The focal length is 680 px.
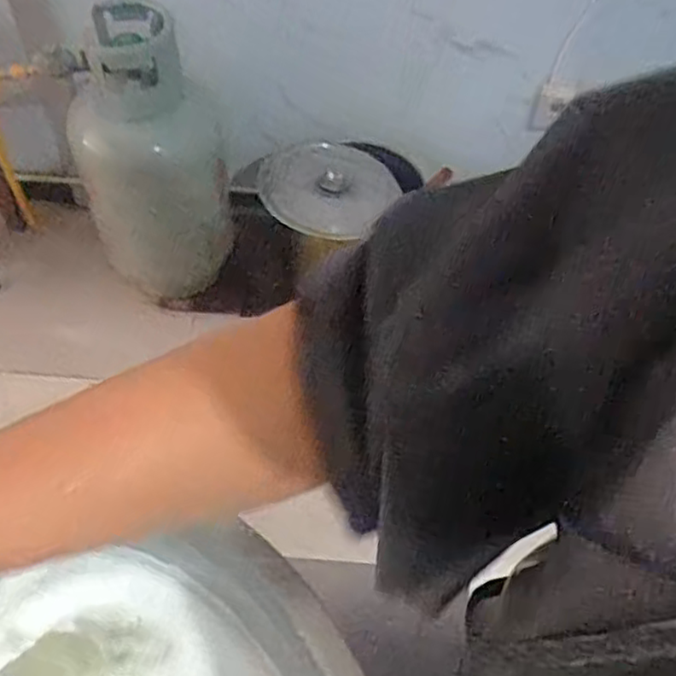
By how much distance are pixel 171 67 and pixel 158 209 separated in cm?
27.4

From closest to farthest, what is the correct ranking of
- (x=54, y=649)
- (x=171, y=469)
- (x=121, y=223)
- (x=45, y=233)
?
(x=171, y=469), (x=54, y=649), (x=121, y=223), (x=45, y=233)

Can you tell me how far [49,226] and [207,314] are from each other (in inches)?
16.45

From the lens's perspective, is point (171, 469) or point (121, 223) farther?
point (121, 223)

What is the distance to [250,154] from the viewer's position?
163.2cm

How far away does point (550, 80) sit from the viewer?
142.8 centimetres

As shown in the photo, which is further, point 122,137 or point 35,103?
point 35,103

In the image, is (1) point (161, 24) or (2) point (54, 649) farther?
(1) point (161, 24)

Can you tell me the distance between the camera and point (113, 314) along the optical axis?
62.89 inches

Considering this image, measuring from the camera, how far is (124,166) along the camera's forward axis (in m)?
1.316

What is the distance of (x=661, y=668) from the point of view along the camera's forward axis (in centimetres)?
18.5

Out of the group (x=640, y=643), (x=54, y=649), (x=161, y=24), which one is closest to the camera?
(x=640, y=643)

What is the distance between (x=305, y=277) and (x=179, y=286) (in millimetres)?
298

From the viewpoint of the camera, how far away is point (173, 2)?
4.687 feet

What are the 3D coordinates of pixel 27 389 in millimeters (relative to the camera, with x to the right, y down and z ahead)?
(-691, 115, 1521)

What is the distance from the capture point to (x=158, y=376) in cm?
25.9

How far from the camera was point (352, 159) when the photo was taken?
1481 mm

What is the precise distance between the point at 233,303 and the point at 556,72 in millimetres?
877

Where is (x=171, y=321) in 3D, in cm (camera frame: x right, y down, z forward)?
(-40.0, -4.0, 163.7)

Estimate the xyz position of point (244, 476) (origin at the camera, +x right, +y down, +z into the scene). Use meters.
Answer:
(-0.037, 0.055, 0.269)

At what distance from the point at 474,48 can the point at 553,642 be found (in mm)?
1326

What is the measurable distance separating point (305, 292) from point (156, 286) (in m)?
0.348

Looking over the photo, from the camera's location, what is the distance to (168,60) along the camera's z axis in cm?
129.3
